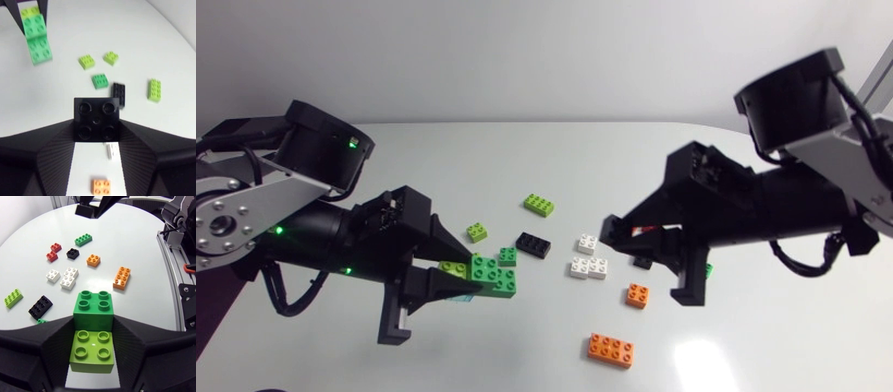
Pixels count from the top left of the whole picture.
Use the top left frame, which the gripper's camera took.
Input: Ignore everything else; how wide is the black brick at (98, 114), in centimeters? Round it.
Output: 3 centimeters
